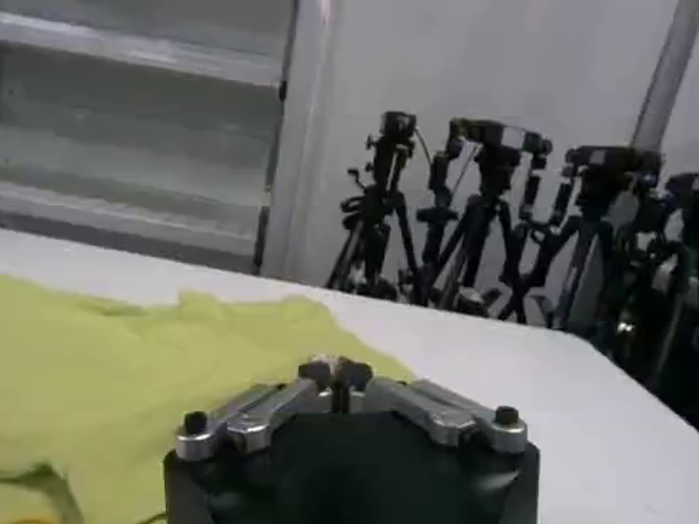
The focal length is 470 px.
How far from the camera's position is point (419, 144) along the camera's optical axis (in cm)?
154.2

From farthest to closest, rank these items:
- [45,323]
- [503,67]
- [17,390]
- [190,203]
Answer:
[503,67]
[190,203]
[45,323]
[17,390]

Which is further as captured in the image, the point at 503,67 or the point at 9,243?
the point at 503,67

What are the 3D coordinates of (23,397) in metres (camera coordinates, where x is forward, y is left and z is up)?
(0.275, 0.204, -0.085)

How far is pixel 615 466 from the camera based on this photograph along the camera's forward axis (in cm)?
34.6

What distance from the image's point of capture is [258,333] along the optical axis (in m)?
0.419

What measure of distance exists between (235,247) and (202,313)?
23.78 inches

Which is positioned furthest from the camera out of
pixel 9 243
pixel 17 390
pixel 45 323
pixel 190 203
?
pixel 190 203

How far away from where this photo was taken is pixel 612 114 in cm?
156.8

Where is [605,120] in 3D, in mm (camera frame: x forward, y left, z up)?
(1574, -835, 463)

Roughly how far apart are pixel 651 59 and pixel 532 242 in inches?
29.13

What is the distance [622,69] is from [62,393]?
177.5cm

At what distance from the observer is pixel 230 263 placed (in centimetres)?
125.8

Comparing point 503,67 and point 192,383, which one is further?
point 503,67

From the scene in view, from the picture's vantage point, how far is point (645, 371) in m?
1.230

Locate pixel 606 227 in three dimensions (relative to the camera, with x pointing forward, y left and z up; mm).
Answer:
(1218, -651, 86)

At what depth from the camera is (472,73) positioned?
1.513m

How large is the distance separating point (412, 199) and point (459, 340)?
1050 mm

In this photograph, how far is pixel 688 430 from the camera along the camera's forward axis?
1.350 ft

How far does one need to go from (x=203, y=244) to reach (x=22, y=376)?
29.24 inches

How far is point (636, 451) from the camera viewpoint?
367 millimetres

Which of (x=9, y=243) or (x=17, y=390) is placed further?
(x=9, y=243)

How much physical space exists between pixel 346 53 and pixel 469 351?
124.1cm
